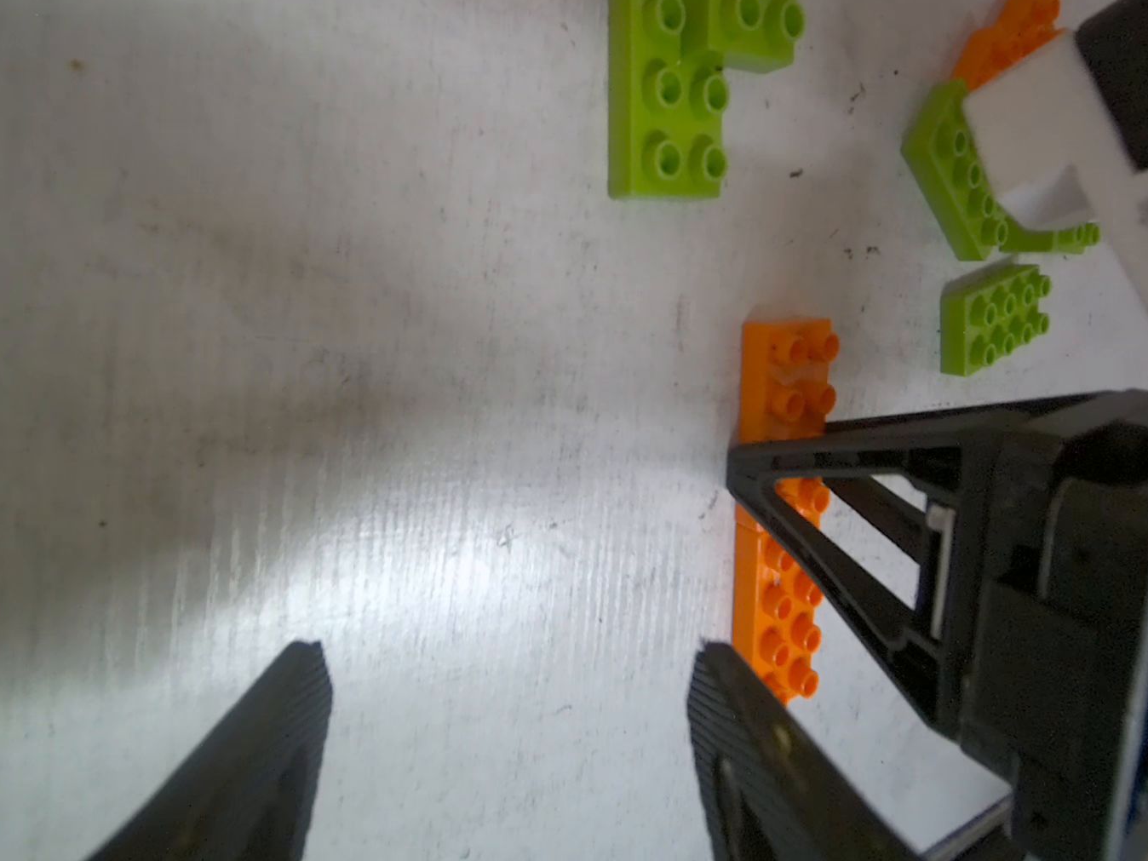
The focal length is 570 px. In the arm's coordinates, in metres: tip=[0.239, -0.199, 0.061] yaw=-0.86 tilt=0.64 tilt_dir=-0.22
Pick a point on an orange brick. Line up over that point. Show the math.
Orange brick: at (1021, 29)
Spot straight below the gripper: (406, 555)
Error right in the image: about 0.246 m
Error up in the image: about 0.152 m
Image right, in the arm's axes = (cos(yaw), sin(yaw)) = (cos(-0.86), sin(-0.86)) = (0.652, -0.758)
Image up, in the arm's axes = (-sin(yaw), cos(yaw)) = (0.758, 0.652)
Move = error right * image right + error up * image up = 0.246 * (0.652, -0.758) + 0.152 * (0.758, 0.652) = (0.276, -0.087) m
Goal = tip + move = (0.239, -0.199) + (0.276, -0.087) = (0.515, -0.286) m
Length of the move = sqrt(0.276^2 + (-0.087)^2) = 0.289 m
Lined up before moving (within 0.02 m)? 0.289 >= 0.02, so no
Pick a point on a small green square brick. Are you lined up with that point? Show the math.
Small green square brick: at (993, 317)
Spot straight below the gripper: (406, 555)
Error right in the image: about 0.241 m
Error up in the image: about 0.047 m
Image right, in the arm's axes = (cos(yaw), sin(yaw)) = (cos(-0.86), sin(-0.86)) = (0.652, -0.758)
Image up, in the arm's axes = (-sin(yaw), cos(yaw)) = (0.758, 0.652)
Move = error right * image right + error up * image up = 0.241 * (0.652, -0.758) + 0.047 * (0.758, 0.652) = (0.193, -0.152) m
Goal = tip + move = (0.239, -0.199) + (0.193, -0.152) = (0.432, -0.351) m
Length of the move = sqrt(0.193^2 + (-0.152)^2) = 0.246 m
Lined up (within 0.02 m)? 0.246 >= 0.02, so no
